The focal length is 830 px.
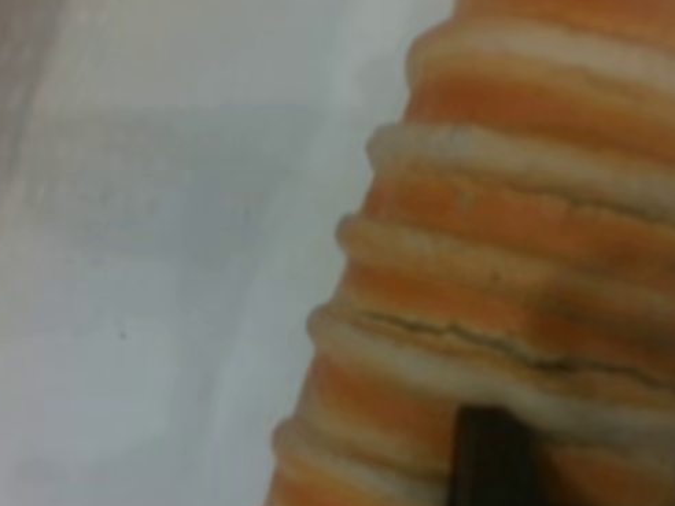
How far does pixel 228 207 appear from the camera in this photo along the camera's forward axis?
17.8 cm

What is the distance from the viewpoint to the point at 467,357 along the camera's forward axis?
0.12 meters

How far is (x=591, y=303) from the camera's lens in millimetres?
119

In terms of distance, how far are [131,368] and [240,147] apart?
5.3 cm

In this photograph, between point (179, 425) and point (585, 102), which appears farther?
point (179, 425)

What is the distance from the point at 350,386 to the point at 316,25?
89mm

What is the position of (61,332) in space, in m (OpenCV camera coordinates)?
(-0.061, 0.017, 0.181)

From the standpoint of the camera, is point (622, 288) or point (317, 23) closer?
point (622, 288)

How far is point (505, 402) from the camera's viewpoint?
0.11 m

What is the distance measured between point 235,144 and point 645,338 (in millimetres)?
96

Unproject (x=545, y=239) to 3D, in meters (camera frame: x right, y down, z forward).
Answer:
(0.030, -0.002, 0.121)

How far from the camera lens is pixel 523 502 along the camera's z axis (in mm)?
98

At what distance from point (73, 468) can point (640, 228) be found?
0.12m

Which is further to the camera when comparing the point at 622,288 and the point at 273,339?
the point at 273,339

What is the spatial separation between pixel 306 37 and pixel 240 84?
0.057ft

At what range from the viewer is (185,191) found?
0.18 meters

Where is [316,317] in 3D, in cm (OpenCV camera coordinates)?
(-0.3, 1.1, 13.7)

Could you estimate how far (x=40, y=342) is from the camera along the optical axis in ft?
0.59

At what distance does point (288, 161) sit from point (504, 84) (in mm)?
59

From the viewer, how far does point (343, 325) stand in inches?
5.09

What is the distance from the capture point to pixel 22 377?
0.18 m
